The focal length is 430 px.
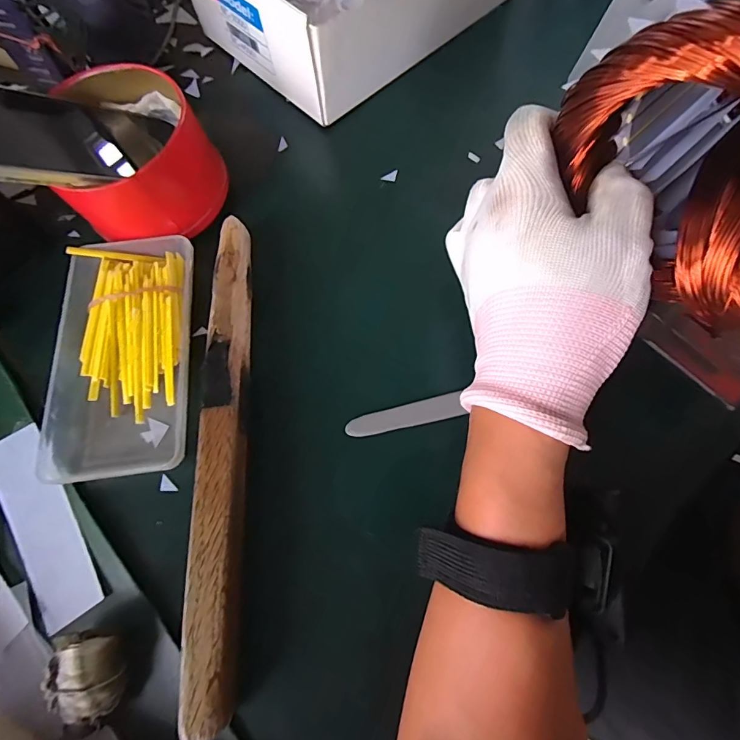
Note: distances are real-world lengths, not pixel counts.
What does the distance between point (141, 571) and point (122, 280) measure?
0.172 meters

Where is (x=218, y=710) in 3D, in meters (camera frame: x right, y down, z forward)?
(-0.067, 0.152, 0.202)

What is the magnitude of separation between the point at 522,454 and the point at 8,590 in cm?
27.5

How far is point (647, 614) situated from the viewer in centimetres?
33.4

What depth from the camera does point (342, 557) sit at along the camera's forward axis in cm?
25.5

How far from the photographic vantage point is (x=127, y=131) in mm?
307

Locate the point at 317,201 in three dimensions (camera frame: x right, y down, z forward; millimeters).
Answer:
(-41, -132, 331)

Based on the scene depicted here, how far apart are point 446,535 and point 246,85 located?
0.390 metres

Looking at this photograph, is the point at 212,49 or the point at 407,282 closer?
the point at 407,282

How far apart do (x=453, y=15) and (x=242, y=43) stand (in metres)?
0.173

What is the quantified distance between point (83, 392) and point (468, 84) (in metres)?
0.373

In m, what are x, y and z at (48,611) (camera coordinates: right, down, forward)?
(-0.168, 0.125, 0.237)

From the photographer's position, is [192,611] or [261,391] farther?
[261,391]

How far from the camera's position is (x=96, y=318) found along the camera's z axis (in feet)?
0.885

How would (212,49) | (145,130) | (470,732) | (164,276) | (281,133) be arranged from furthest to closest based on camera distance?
(212,49)
(281,133)
(145,130)
(164,276)
(470,732)

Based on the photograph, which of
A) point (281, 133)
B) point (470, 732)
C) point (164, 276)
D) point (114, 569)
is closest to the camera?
point (470, 732)

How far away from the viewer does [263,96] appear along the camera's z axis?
35.8 centimetres

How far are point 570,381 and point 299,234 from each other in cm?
23.9

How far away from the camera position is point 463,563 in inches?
6.82

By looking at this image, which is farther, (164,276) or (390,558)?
(164,276)

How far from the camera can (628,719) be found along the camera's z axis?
34.1 cm

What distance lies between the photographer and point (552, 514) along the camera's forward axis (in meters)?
0.175

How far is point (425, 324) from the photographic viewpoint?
33.0 centimetres
